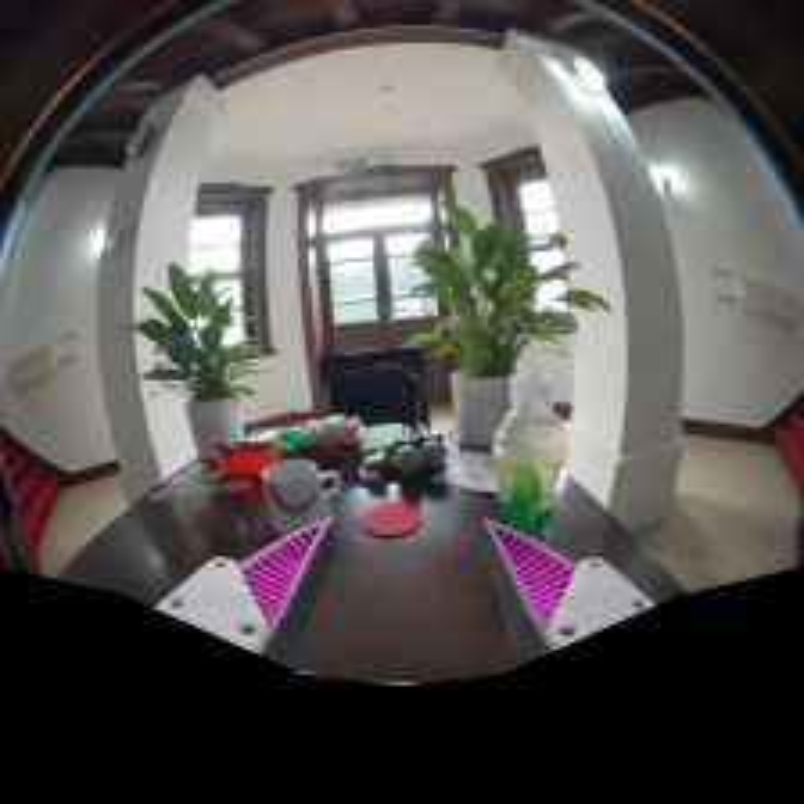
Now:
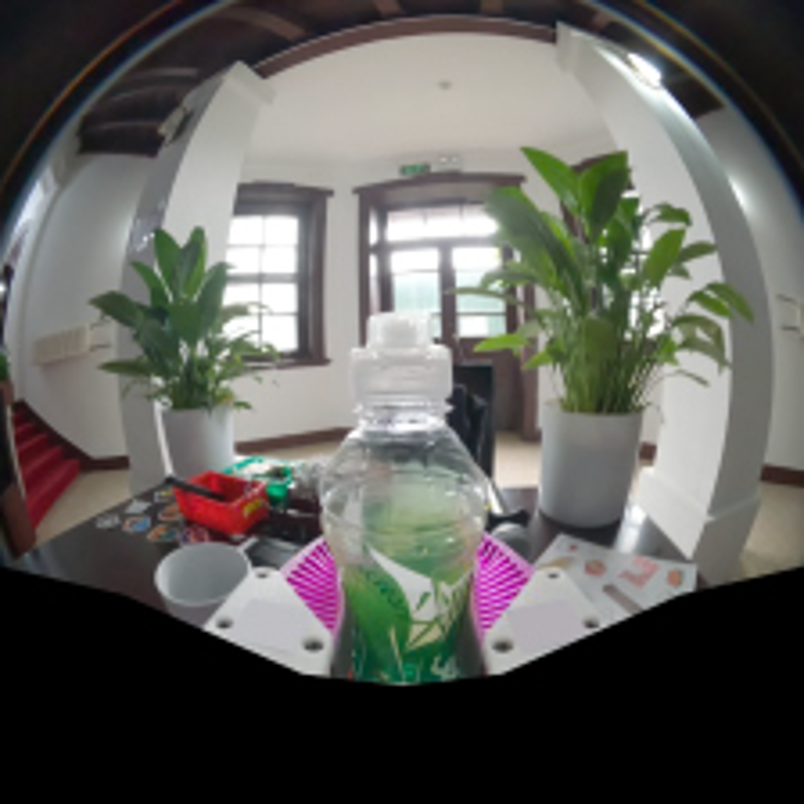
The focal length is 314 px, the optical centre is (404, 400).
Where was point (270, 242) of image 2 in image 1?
[215, 242]
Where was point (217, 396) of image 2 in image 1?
[234, 388]
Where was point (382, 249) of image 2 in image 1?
[319, 241]
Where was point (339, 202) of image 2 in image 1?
[279, 199]
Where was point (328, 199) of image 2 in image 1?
[268, 196]
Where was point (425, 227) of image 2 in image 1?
[360, 218]
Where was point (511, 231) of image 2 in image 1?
[425, 266]
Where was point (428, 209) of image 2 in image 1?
[363, 201]
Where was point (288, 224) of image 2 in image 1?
[232, 223]
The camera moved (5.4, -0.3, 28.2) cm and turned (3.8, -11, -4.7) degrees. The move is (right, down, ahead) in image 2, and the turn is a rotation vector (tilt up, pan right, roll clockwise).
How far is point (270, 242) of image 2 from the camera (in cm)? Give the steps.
In image 1: (215, 242)
Lens distortion: too large to triangulate
Estimated depth ≈ 302.0 cm
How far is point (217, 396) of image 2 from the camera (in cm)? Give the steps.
In image 1: (234, 388)
Lens distortion: too large to triangulate
Estimated depth ≈ 51.1 cm
